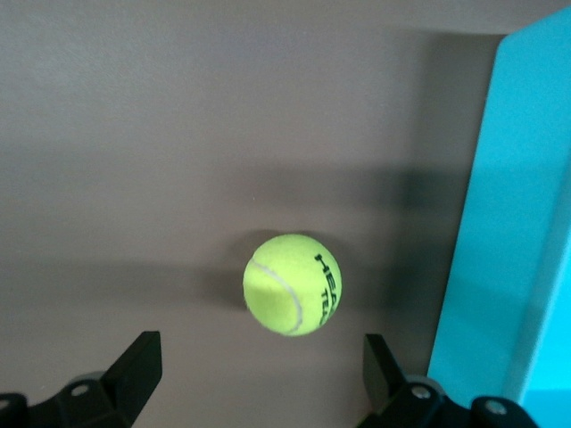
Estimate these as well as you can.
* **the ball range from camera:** 0.195 m
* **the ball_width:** 0.059 m
